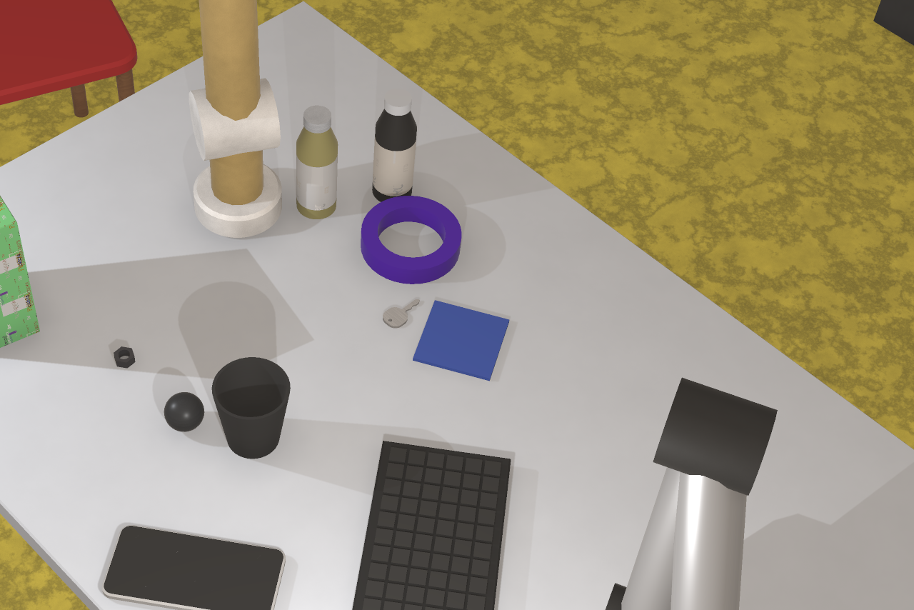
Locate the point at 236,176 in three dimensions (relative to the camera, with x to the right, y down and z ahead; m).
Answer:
(-0.239, -0.140, 1.641)

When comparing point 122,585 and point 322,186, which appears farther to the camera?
point 322,186

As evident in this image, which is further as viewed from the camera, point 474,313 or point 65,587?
point 65,587

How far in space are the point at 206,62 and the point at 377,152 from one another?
0.786ft

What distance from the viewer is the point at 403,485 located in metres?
1.481

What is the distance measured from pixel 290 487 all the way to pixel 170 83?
0.604 meters

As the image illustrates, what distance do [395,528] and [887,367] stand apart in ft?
5.219

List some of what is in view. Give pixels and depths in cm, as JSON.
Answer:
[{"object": "phone", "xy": [192, 571], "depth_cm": 140.8}, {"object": "key", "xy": [398, 315], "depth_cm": 163.3}]

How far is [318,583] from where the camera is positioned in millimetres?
1420

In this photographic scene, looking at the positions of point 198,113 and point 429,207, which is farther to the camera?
point 429,207

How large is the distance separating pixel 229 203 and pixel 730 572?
2.546ft

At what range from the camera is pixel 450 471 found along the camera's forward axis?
149.2 centimetres

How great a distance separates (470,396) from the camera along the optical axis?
157.4 cm

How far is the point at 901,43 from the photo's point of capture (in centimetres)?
339.9

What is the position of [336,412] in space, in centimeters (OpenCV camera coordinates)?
(-12.3, 11.0, 154.8)

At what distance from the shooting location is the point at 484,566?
1426 millimetres

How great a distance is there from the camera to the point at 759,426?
1082 mm

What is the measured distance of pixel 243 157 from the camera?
63.84 inches
